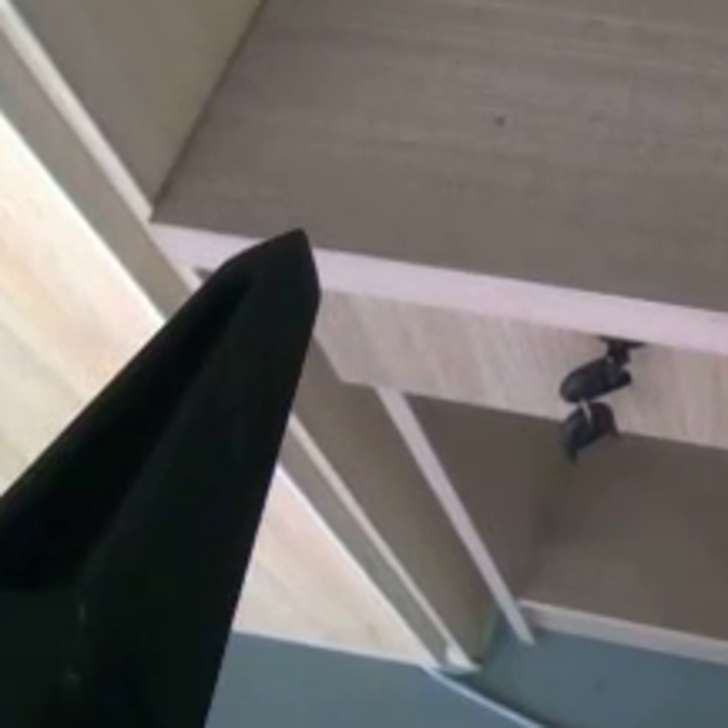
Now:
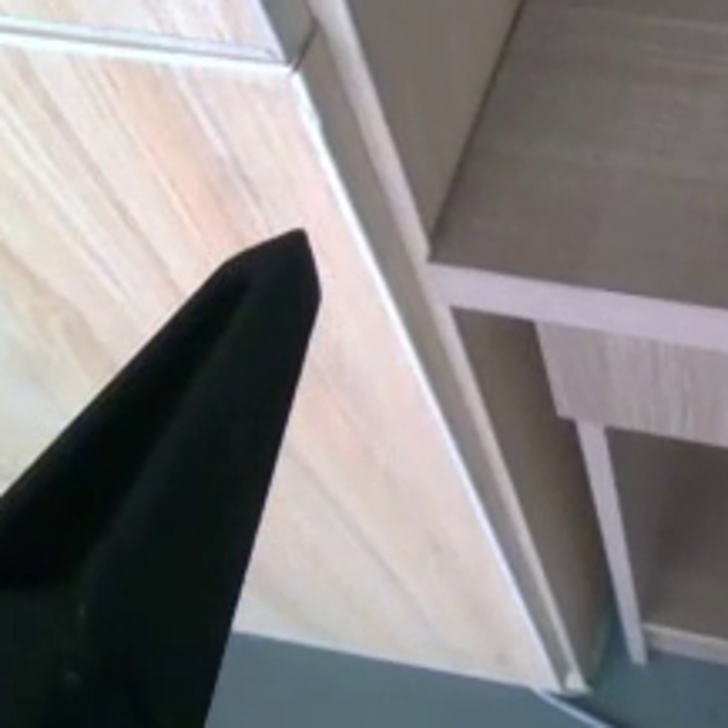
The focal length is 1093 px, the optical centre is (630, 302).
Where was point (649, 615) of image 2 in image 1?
[521, 591]
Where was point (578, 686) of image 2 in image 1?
[462, 662]
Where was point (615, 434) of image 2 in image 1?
[415, 401]
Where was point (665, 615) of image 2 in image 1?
[539, 592]
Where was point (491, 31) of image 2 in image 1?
[227, 3]
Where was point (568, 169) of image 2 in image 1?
[295, 133]
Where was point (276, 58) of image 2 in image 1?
out of view
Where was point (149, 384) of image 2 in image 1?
on the gripper
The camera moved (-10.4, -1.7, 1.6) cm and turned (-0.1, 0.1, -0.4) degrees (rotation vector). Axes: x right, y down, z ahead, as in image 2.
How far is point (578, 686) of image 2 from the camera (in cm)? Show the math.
Match in image 1: (462, 662)
Lens distortion: small
Corrected for the turn = (462, 662) rotated by (0.1, -0.1, 0.4) degrees = (458, 659)
Shift in x = 458 - 578 = -120 px
Pixels from centre = 458 - 630 = -172 px
Depth = (focal length * move right - pixels from centre * move ahead) / shift = (1093 * (-10.4) - (-172) * 1.6) / (-120) = (-11367.2 - (-275.2)) / (-120) = -11092 / (-120) = 92.4 cm
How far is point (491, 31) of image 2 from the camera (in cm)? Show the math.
Match in image 1: (227, 3)
Lens distortion: small
Corrected for the turn = (227, 3) rotated by (0.1, -0.1, 0.4) degrees = (227, -2)
Shift in x = 227 - 491 = -264 px
Pixels from centre = 227 - 630 = -403 px
Depth = (focal length * move right - pixels from centre * move ahead) / shift = (1093 * (-10.4) - (-403) * 1.6) / (-264) = (-11367.2 - (-644.8)) / (-264) = -10722.4 / (-264) = 40.6 cm
